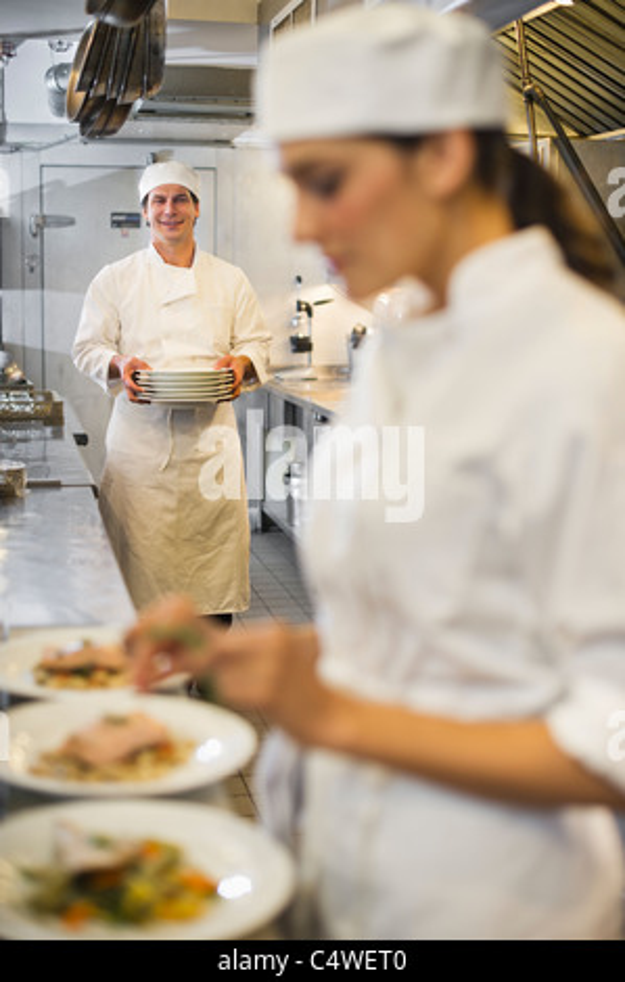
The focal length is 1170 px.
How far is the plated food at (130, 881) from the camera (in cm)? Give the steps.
Opposite edges: (21, 867), (212, 904)
Actual size ≈ 14.8 cm
Size in the image = √((212 − 21)² + (904 − 867)²) = 195 px
Depth = focal length × actual size ÷ size in the image = 1170 × 14.8 ÷ 195 = 88.8 cm
